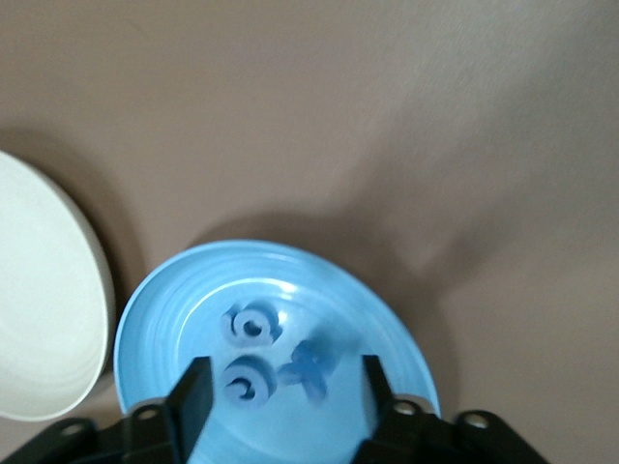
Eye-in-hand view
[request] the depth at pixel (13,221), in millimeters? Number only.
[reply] 272
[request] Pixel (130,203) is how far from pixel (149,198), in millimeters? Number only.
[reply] 16
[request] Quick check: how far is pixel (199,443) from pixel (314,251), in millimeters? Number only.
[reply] 159
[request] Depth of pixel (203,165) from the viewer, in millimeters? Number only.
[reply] 225
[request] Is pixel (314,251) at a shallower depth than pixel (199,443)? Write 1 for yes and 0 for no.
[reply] 1
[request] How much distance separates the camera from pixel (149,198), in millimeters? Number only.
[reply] 241
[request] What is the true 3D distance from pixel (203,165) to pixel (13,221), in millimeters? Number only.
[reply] 164
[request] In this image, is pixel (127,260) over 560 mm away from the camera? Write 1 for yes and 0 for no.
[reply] 0
